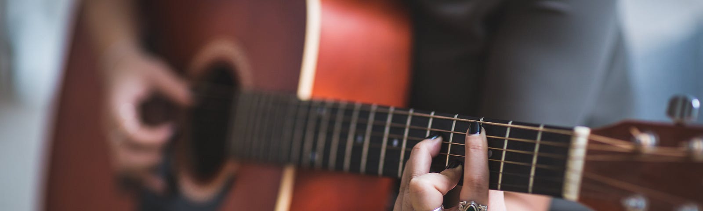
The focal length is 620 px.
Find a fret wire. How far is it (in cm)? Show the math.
Location: (351, 136)
Opposite edges: (344, 171), (357, 102)
Span in the image = √((357 − 344)² + (171 − 102)²) = 70 px
Actual span ≈ 5.0 cm
Distance = focal length × actual span ÷ span in the image = 620 × 5.0 ÷ 70 = 44.3 cm
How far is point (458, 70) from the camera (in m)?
0.599
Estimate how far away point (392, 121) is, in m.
0.396
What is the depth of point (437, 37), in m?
0.601
